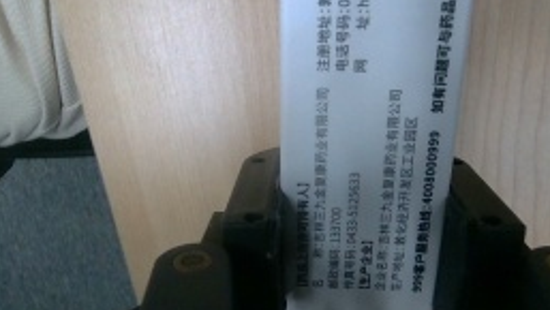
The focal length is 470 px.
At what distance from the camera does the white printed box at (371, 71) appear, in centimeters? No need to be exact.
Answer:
8 cm
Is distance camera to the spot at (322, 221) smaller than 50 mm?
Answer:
nope
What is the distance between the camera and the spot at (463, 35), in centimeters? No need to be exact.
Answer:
7 cm
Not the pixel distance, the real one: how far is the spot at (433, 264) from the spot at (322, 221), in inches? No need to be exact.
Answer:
1 in
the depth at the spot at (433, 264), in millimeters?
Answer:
85 mm
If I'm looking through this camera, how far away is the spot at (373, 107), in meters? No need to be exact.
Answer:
0.08 m
